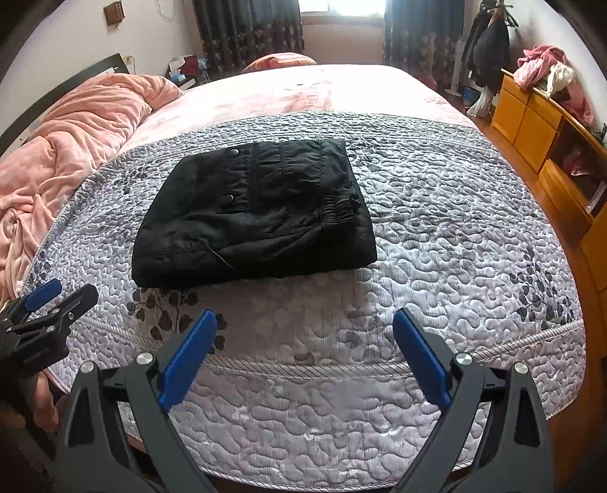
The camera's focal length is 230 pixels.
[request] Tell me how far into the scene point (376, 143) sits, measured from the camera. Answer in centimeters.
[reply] I'd estimate 47.0 cm.
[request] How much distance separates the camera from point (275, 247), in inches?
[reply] It's 9.9 in away.
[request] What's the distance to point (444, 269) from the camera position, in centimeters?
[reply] Roughly 27.3 cm from the viewpoint.
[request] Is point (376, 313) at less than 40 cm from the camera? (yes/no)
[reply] Yes
